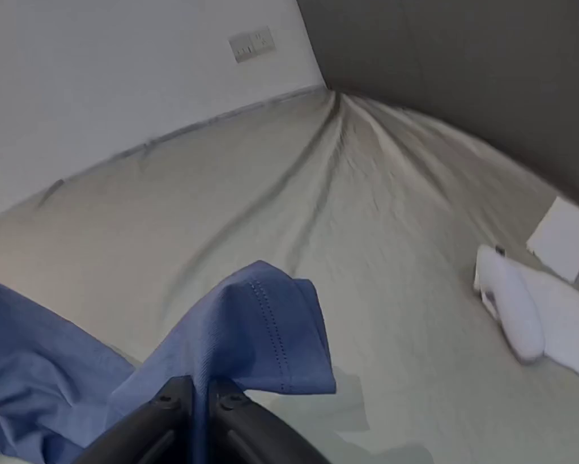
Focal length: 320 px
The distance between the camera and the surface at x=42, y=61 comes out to 94.5 cm.
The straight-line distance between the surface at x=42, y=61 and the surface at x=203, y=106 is 74.1 cm.
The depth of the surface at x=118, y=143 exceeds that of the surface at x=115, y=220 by 54.6 cm.
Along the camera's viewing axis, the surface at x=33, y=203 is 108.2 cm out.
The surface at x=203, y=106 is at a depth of 127.5 cm.
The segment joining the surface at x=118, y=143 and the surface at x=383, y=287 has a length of 129.5 cm.
